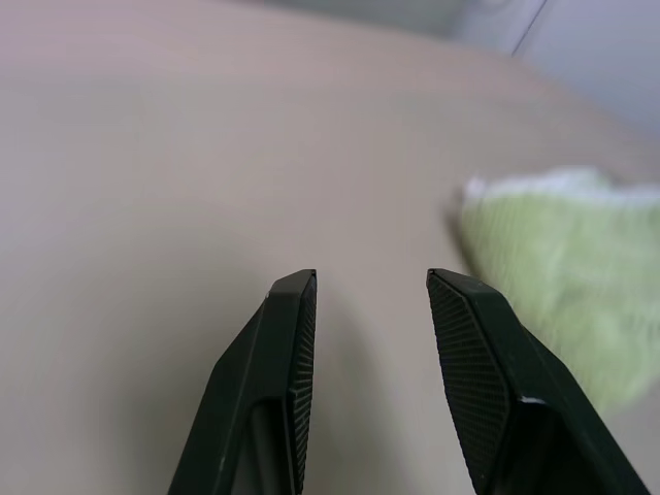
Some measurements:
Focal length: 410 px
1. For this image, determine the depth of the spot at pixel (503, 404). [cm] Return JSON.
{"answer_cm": 6.2}
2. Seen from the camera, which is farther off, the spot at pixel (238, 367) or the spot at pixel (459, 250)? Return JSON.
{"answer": "spot at pixel (459, 250)"}
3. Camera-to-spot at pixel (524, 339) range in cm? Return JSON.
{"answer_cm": 6.7}
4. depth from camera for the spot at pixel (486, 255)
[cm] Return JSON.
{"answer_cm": 20.4}
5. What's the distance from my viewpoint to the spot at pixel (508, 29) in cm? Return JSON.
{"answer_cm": 93.1}
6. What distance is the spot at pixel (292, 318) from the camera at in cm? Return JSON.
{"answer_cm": 7.5}
